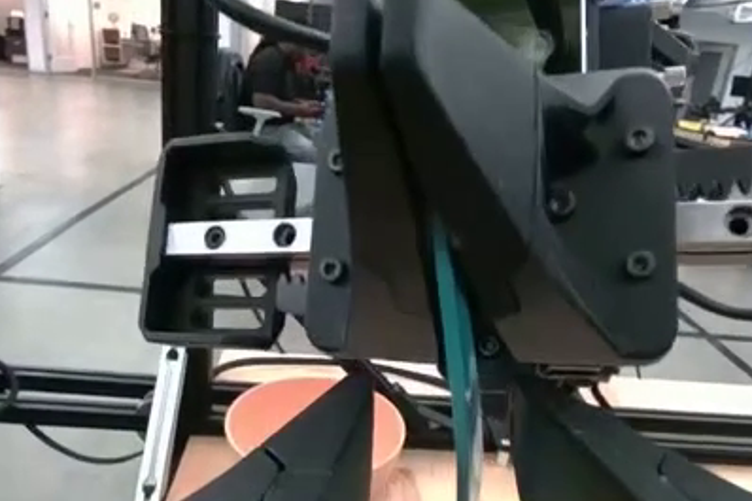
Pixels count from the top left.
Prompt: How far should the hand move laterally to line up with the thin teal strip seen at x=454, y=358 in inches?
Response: right by 0.1 inches

